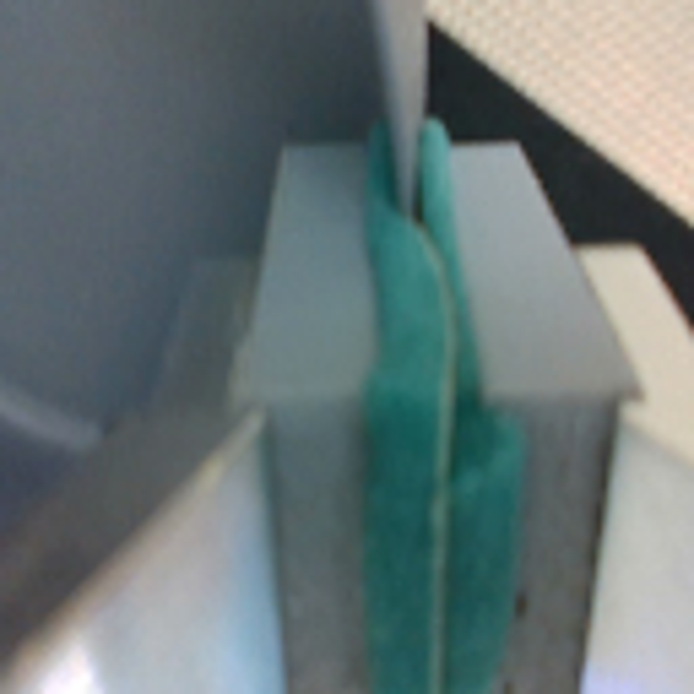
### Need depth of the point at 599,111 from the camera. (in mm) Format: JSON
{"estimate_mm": 112}

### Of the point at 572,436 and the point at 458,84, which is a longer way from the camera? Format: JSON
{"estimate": "point at 458,84"}

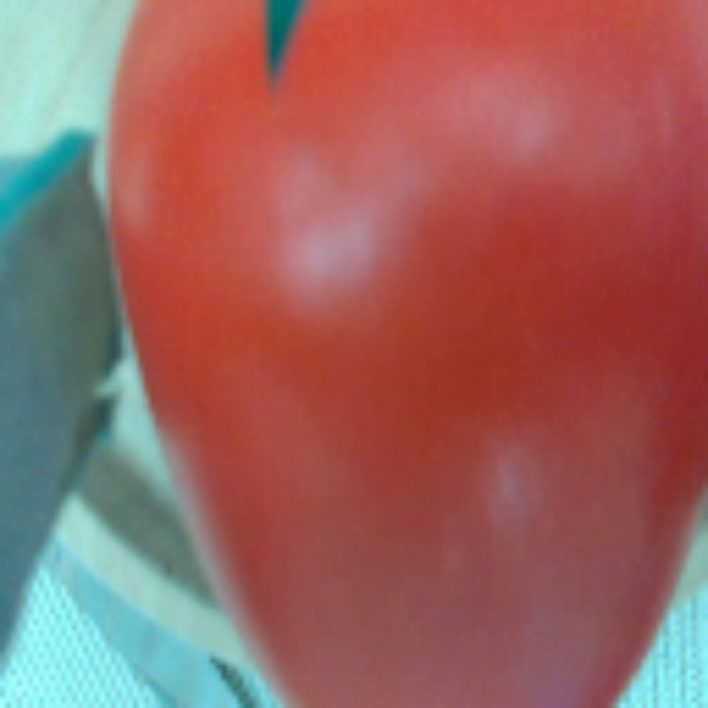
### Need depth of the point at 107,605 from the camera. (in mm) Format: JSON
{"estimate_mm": 113}

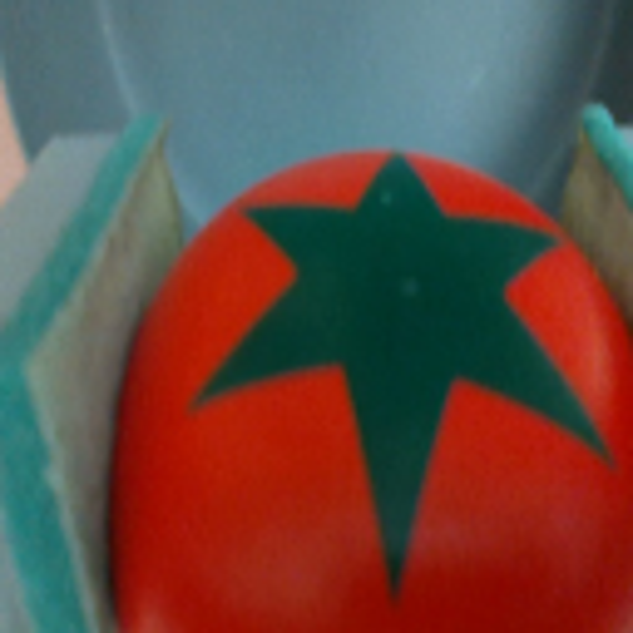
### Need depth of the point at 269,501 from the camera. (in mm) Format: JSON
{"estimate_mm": 49}

